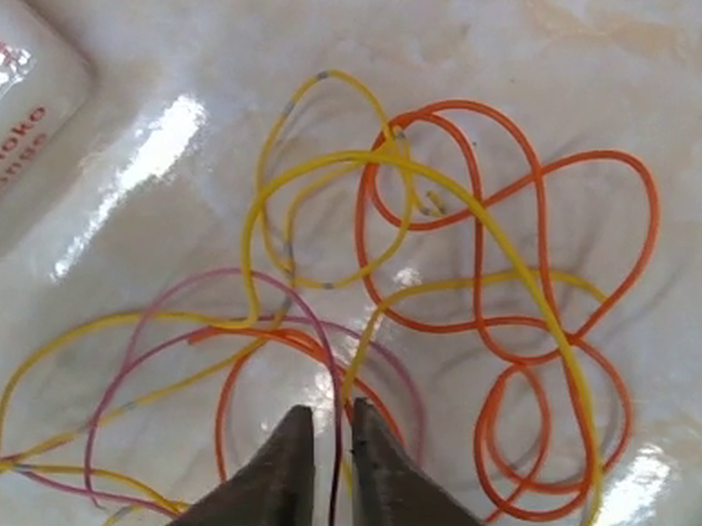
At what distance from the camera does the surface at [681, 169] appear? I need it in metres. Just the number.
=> 0.172
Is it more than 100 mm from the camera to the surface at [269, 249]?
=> yep
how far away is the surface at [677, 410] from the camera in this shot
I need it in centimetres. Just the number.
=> 16.8
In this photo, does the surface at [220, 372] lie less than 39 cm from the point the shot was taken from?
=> yep
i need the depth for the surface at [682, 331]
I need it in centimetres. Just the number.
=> 16.9
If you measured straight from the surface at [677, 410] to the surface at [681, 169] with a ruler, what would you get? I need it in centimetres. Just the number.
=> 5.8
